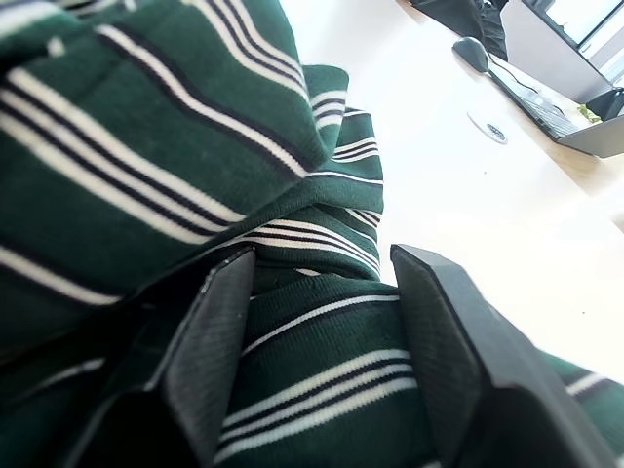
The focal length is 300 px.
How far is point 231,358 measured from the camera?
0.075 metres

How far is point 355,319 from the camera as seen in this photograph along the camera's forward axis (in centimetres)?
8.3

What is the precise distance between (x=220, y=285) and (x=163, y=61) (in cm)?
5.1

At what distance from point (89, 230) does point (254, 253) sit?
45mm

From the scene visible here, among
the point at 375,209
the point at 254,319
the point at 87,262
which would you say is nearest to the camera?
the point at 87,262

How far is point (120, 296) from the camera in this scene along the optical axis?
68 millimetres

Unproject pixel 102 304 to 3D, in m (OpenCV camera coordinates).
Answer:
(-0.048, 0.013, 0.067)

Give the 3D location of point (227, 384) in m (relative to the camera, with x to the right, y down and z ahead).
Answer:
(-0.022, 0.034, 0.073)

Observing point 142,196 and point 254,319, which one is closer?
point 142,196

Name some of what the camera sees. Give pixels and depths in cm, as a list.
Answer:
- T-shirt [322, 323]: 8.2 cm

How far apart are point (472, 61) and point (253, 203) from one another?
65.6cm

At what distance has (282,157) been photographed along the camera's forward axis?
0.076m

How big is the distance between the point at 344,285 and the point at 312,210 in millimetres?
33

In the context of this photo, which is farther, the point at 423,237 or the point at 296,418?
the point at 423,237

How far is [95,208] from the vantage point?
0.060 m

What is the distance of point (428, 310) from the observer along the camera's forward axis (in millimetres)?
71

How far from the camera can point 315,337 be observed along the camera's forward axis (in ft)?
0.262

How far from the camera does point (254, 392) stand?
76mm
